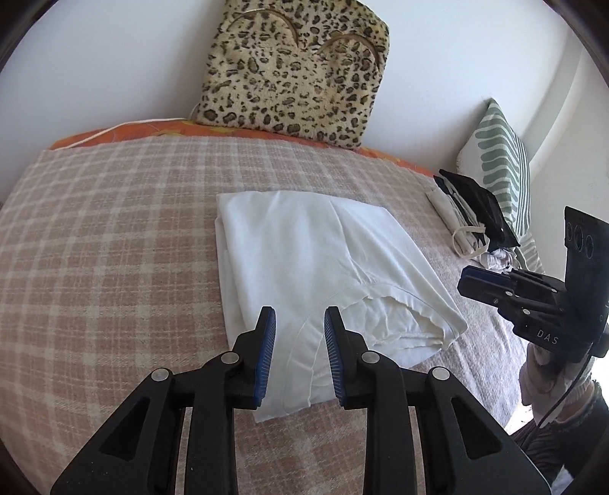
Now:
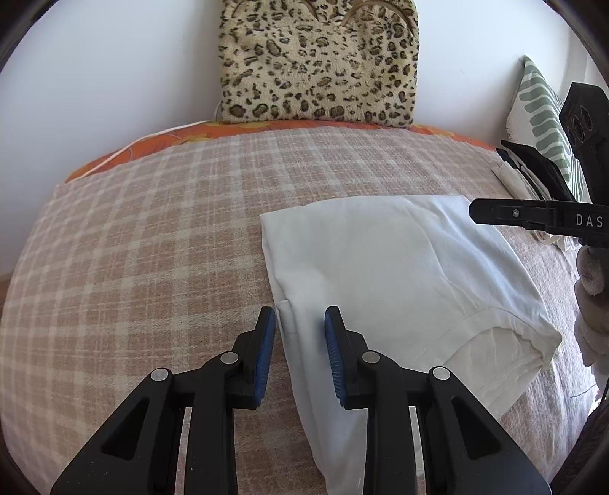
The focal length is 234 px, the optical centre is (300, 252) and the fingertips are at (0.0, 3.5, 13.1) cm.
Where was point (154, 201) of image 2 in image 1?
[134, 179]
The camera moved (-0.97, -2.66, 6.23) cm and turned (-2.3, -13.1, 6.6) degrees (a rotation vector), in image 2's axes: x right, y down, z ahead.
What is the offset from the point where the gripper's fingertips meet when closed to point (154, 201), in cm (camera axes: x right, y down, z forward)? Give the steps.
Same point in image 1: (134, 179)
Lens distortion: too large to triangulate
Depth: about 20.2 cm
Right of the camera: about -14.9 cm
Down from the camera: about -5.2 cm
From the fingertips = (right, down, depth) - fingertips = (-14.9, -5.2, 20.2) - (0.0, 3.5, 13.1) = (-14.9, -8.7, 7.1) cm
Would closing now pinch that exact spot? no
